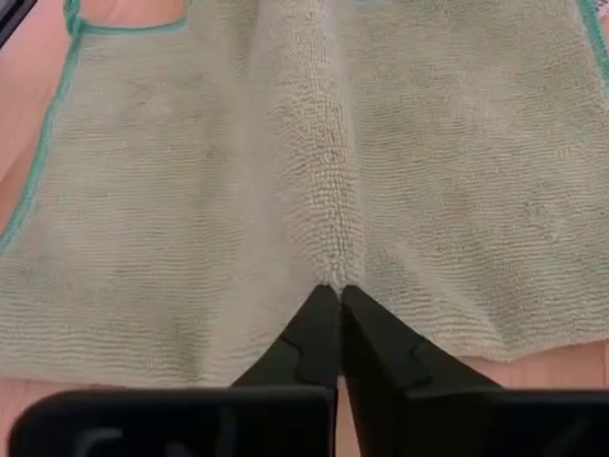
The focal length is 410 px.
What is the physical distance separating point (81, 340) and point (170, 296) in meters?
0.037

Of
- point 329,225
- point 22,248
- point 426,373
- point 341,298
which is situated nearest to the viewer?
point 426,373

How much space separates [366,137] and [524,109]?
0.253ft

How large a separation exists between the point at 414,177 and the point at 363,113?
0.042 meters

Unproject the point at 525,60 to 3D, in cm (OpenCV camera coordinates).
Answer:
(11.2, -8.5, 20.6)

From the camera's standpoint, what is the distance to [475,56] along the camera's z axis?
0.212m

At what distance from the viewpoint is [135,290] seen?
0.566 feet

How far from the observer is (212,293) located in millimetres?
169

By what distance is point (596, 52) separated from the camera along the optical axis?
7.83 inches

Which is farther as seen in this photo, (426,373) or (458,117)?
(458,117)

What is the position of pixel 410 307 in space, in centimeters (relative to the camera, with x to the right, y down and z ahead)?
(3.9, 2.9, 15.1)

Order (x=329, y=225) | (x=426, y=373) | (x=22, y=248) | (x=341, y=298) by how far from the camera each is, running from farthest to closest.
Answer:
1. (x=22, y=248)
2. (x=329, y=225)
3. (x=341, y=298)
4. (x=426, y=373)

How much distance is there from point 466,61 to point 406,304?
13.6 centimetres

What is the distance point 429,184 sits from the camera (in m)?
0.182

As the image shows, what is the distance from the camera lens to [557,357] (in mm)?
150

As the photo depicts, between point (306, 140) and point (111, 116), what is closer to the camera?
point (306, 140)

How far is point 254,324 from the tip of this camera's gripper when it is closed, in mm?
54

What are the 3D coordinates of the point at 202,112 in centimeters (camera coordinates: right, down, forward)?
(-5.3, -6.0, 21.3)

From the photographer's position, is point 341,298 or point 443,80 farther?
point 443,80

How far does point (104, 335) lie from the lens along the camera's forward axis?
0.161 metres

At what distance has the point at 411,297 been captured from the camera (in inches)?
6.06

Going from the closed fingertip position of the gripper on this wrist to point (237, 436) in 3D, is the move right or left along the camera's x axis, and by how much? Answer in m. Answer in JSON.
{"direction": "left", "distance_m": 0.017}

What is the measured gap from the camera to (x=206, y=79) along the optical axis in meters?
0.223

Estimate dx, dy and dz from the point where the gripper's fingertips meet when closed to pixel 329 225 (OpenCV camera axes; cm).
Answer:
(-0.3, -2.0, 2.7)

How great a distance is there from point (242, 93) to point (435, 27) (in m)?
0.111

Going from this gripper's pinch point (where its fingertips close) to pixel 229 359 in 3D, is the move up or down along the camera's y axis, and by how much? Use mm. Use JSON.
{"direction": "down", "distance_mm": 29}

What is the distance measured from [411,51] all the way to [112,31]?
0.583 feet
